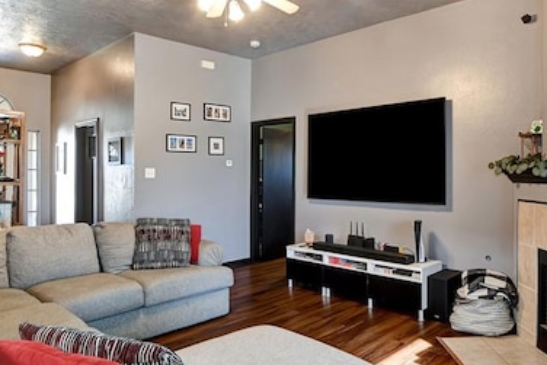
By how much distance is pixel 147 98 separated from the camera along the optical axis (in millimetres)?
4953

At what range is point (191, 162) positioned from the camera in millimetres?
5336

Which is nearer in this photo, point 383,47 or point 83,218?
point 383,47

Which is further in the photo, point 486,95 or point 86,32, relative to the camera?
point 86,32

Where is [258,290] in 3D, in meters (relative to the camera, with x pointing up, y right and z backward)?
(-1.12, -0.13, -4.50)

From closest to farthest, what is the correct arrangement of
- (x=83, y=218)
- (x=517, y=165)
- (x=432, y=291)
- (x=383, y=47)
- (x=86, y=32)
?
(x=517, y=165)
(x=432, y=291)
(x=383, y=47)
(x=86, y=32)
(x=83, y=218)

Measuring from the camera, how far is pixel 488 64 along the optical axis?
11.1 ft

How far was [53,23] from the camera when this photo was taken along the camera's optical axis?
4.71 meters

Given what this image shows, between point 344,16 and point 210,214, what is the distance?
2909 millimetres

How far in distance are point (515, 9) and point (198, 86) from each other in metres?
3.63

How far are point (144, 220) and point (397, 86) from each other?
2.66 meters

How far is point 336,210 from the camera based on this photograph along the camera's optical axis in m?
4.72

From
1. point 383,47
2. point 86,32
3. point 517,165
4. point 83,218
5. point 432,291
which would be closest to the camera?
point 517,165

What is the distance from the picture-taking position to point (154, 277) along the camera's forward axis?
129 inches

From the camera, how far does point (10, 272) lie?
3101 mm

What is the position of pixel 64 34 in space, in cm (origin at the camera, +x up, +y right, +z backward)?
(169, -231, -505)

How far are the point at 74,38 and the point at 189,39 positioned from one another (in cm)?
134

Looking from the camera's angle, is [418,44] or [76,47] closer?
[418,44]

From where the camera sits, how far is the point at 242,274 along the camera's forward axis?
520cm

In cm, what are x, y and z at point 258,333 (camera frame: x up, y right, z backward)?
(-71, -6, -202)

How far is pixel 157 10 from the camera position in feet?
13.6

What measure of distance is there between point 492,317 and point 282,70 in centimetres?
370

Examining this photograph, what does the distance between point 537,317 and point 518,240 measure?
1.80 feet
